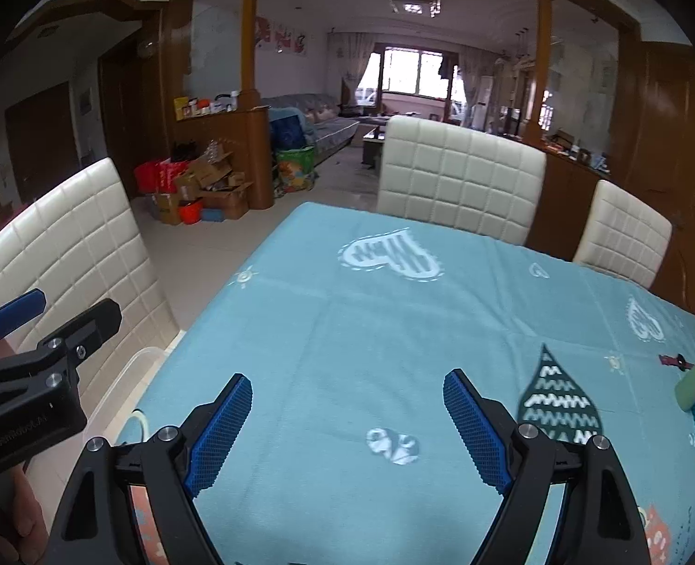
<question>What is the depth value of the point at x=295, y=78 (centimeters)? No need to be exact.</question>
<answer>~365 centimeters.</answer>
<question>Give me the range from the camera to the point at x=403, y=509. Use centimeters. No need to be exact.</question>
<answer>~18 centimeters.</answer>
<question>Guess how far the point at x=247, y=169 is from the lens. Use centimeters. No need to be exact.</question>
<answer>~209 centimeters.</answer>
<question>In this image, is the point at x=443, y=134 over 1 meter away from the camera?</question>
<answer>No.</answer>
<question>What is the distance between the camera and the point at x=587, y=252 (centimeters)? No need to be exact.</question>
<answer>~59 centimeters.</answer>
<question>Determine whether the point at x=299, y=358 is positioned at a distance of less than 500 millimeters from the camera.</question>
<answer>Yes.</answer>
